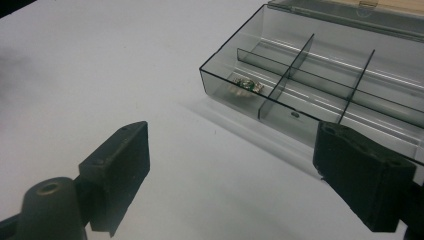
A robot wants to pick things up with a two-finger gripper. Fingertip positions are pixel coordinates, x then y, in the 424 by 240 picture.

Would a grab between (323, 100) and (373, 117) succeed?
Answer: Yes

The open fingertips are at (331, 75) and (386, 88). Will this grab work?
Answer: Yes

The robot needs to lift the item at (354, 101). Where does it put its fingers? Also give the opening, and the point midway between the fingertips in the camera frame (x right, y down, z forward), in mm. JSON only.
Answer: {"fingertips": [[340, 83], [370, 91]], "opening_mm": 27, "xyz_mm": [137, -31, 206]}

